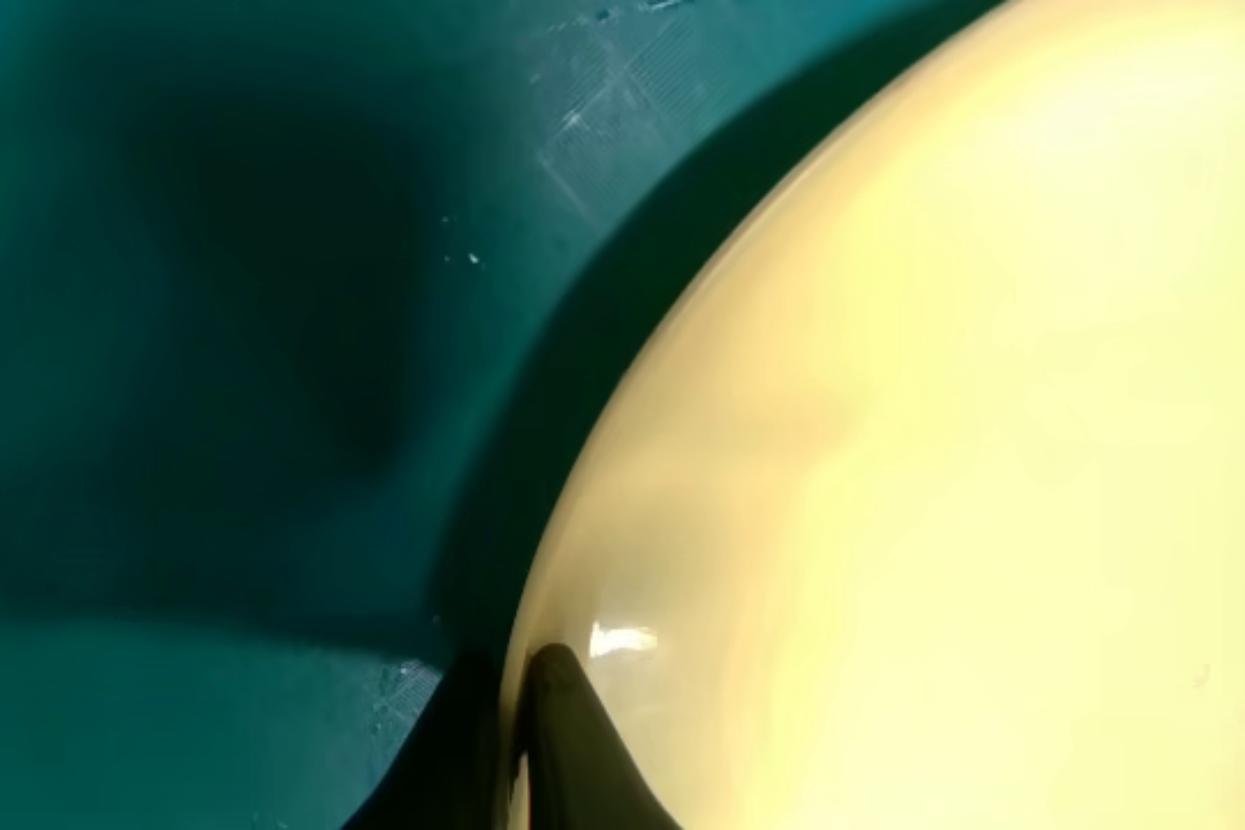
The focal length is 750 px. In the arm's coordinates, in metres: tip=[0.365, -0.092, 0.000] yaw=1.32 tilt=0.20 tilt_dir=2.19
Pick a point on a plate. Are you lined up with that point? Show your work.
Plate: pixel (925, 464)
Spot straight below the gripper: (502, 665)
Error right in the picture ≈ 0.054 m
Error up in the picture ≈ 0.026 m
Picture right, in the arm's axes = (cos(yaw), sin(yaw)) = (cos(1.32), sin(1.32)) = (0.248, 0.969)
Picture up, in the arm's axes = (-sin(yaw), cos(yaw)) = (-0.969, 0.248)
Move = error right · picture right + error up · picture up = 0.054 · (0.248, 0.969) + 0.026 · (-0.969, 0.248) = (-0.012, 0.059) m
Goal = tip + move = (0.365, -0.092) + (-0.012, 0.059) = (0.353, -0.033) m
Length of the move = √((-0.012)² + 0.059²) = 0.060 m
Lined up (within 0.02 m)? 0.060 ≥ 0.02, so no
